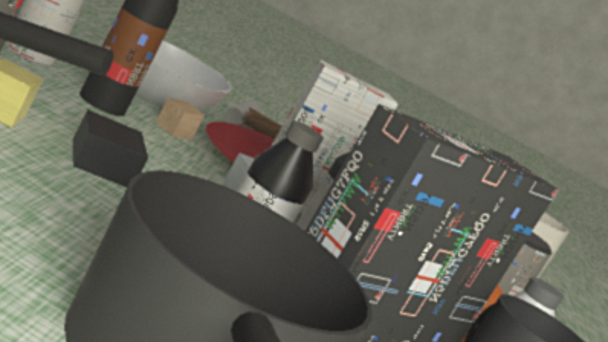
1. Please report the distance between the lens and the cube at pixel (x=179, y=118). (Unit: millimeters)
964
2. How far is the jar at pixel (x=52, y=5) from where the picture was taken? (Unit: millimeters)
909
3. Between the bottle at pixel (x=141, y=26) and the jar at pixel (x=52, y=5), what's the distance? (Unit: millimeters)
116
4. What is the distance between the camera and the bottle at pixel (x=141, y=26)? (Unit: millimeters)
887
